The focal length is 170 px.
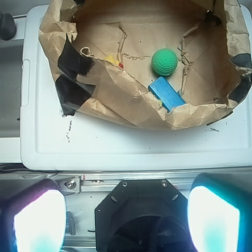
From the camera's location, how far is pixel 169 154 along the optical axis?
28.5 centimetres

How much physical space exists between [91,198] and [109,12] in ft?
1.06

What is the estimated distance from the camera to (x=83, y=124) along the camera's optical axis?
289 millimetres

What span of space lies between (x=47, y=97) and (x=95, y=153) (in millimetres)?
127

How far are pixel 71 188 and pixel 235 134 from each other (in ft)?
0.95

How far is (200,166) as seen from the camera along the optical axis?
0.28 meters

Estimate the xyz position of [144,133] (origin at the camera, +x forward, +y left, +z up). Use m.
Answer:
(0.287, -0.031, -0.012)

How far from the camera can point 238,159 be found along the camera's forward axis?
284 millimetres

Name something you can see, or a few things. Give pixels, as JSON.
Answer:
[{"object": "duck", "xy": [113, 60]}]

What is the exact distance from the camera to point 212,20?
0.28 m

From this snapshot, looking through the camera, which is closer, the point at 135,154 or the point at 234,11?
the point at 234,11

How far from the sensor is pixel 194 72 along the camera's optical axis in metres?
0.29

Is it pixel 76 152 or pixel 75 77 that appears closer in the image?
pixel 75 77

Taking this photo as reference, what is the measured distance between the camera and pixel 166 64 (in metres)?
0.26

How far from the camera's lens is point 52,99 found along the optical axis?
0.29 metres

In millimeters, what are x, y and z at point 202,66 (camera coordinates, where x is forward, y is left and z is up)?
(289, -128, 100)

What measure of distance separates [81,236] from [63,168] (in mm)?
118
